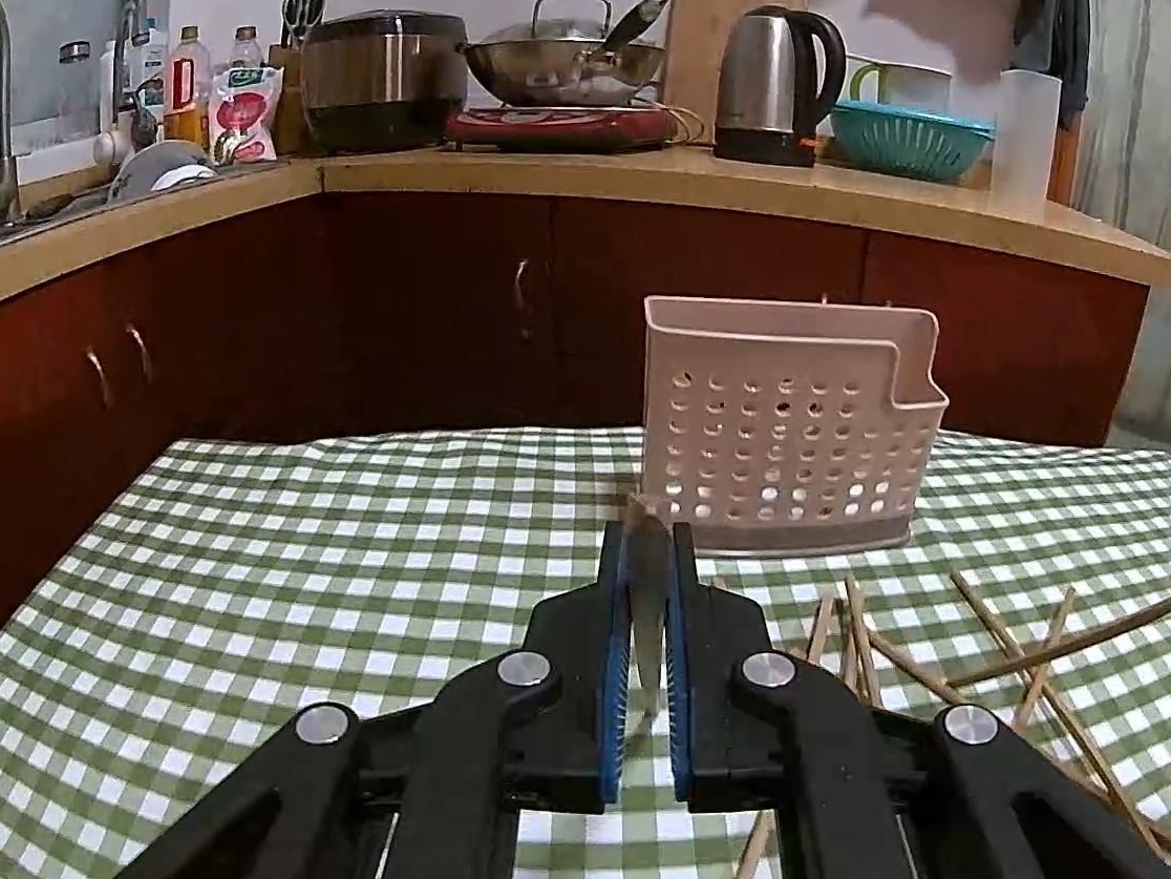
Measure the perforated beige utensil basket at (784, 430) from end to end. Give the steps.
Real size ≈ 15.8 cm
Endpoints: (791, 556), (798, 303)
Size in pixels = sqrt((798 - 791)^2 + (556 - 303)^2) = 253 px
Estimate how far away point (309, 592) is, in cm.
32.6
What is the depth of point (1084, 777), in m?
0.220
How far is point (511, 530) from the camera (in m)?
0.401
